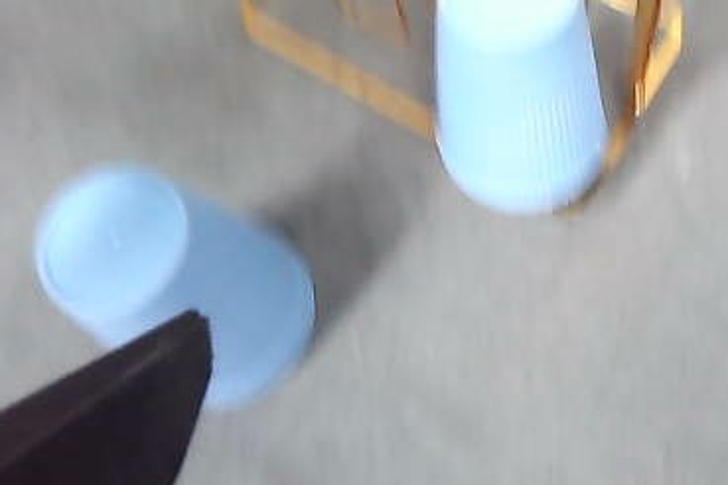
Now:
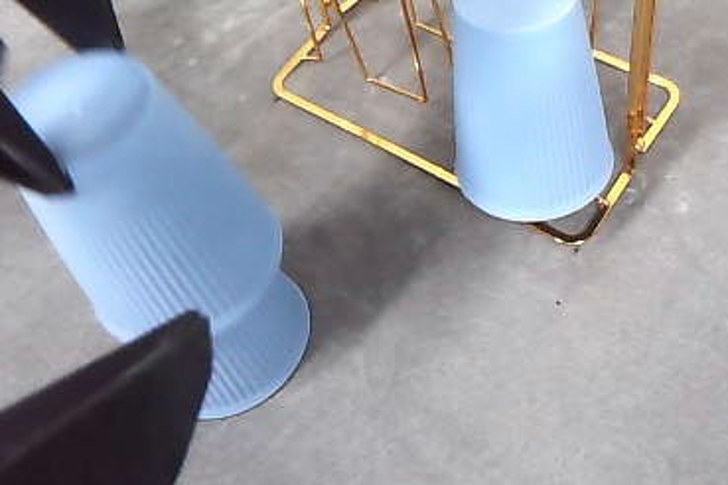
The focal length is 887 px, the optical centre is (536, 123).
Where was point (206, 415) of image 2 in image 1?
[206, 408]
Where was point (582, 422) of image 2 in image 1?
[579, 408]
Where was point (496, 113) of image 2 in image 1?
[484, 121]
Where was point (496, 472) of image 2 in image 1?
[494, 459]
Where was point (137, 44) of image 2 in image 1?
out of view
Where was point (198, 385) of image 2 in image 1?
on the gripper
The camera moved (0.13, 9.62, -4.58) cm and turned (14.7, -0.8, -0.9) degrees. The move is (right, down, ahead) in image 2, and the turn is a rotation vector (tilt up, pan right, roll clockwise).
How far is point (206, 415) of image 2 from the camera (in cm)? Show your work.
Same point in image 1: (206, 408)
Lens distortion: small
With the camera's turn undone = (206, 408) rotated by (-14.7, 0.8, 0.9) degrees = (172, 680)
Disparity in y = 680 - 415 = 265 px
Pixels from centre = 680 - 123 = 557 px
Depth = (focal length · move down - pixels from centre · move ahead) / disparity = (887 · 9.62 - 557 · (-4.58)) / 265 = (8532.94 - (-2551.06)) / 265 = 11084 / 265 = 41.8 cm
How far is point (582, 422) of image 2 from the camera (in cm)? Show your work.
Same point in image 1: (579, 408)
Lens distortion: small
With the camera's turn undone = (579, 408) rotated by (-14.7, 0.8, 0.9) degrees = (591, 690)
Disparity in y = 690 - 422 = 268 px
Pixels from centre = 690 - 123 = 567 px
Depth = (focal length · move down - pixels from centre · move ahead) / disparity = (887 · 9.62 - 567 · (-4.58)) / 268 = (8532.94 - (-2596.86)) / 268 = 11129.8 / 268 = 41.5 cm
